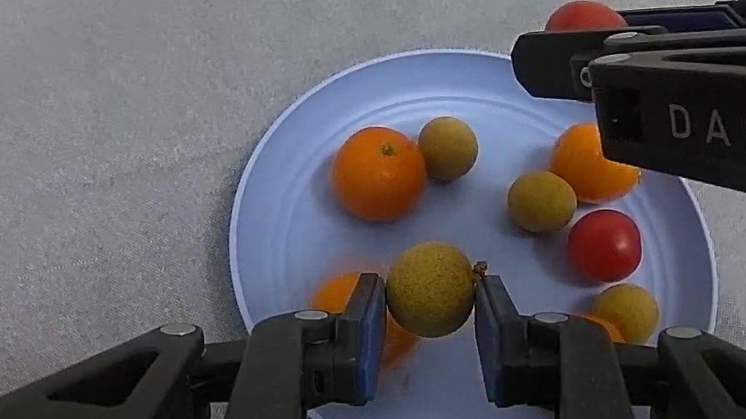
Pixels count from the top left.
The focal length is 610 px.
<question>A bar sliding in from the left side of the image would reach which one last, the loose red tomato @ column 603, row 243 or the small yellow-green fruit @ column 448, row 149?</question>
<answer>The loose red tomato.</answer>
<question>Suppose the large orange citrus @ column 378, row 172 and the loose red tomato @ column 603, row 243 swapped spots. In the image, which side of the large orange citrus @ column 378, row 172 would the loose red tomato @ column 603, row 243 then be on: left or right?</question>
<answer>Left.</answer>
